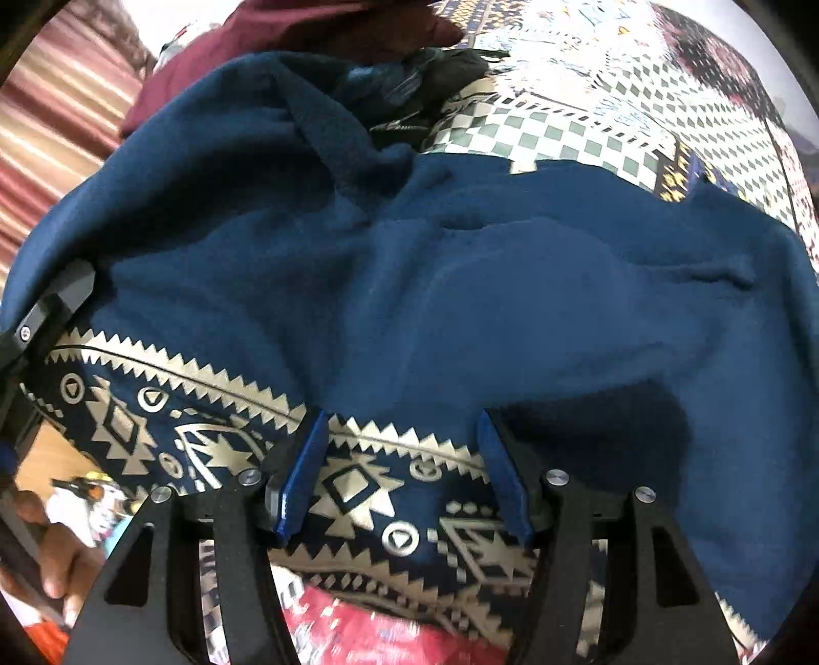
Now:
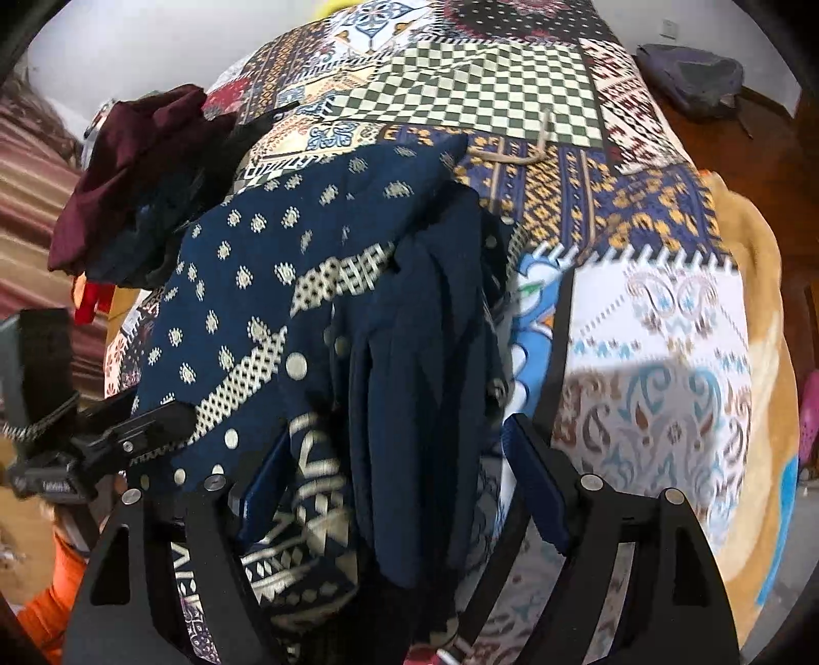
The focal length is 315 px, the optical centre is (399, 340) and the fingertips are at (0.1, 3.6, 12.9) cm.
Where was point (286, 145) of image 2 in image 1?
[563, 94]
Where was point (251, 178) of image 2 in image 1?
[508, 109]
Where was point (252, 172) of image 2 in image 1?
[509, 102]
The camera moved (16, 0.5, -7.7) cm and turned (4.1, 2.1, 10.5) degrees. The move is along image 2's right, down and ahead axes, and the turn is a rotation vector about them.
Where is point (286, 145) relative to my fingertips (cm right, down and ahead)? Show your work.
Match in image 1: (563, 94)
Lens distortion: too large to triangulate
Estimated depth ≈ 23.7 cm
Right of the camera ≈ -10.4 cm
Down from the camera ≈ -18.1 cm
Offset = (right, down, depth) - fingertips = (-10.4, -18.1, 23.7) - (0.1, 3.6, 12.9) = (-10.5, -21.7, 10.8) cm
Would the fingertips close on that exact spot? no
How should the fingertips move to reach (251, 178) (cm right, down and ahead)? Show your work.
Match in image 1: (508, 109)
Lens distortion: too large to triangulate
Estimated depth ≈ 24.2 cm
Right of the camera ≈ -13.8 cm
Down from the camera ≈ -15.1 cm
Offset = (right, down, depth) - fingertips = (-13.8, -15.1, 24.2) - (0.1, 3.6, 12.9) = (-13.9, -18.7, 11.3) cm
Would the fingertips close on that exact spot? no
